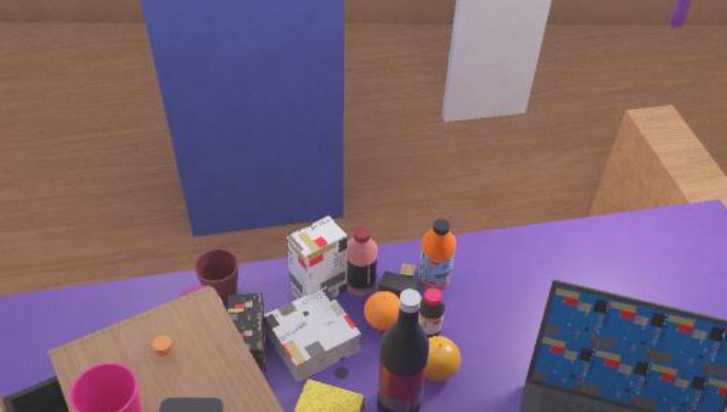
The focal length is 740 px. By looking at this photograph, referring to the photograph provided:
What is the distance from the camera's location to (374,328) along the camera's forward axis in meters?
1.365

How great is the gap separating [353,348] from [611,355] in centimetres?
44.6

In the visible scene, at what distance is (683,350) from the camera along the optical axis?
121.0 centimetres

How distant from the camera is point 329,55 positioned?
2283mm

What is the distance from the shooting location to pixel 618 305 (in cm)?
121.6

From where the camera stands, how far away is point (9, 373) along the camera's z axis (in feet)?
4.256

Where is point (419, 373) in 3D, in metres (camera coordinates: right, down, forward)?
(0.087, 0.263, 1.147)

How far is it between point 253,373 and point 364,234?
46.1 cm

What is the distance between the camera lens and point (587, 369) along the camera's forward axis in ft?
4.130

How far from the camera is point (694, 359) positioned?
1209 millimetres

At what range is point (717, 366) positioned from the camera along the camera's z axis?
3.945ft

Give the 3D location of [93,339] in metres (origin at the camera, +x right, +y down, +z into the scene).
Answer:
(-0.359, 0.178, 0.978)

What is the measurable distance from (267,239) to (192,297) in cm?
168.3
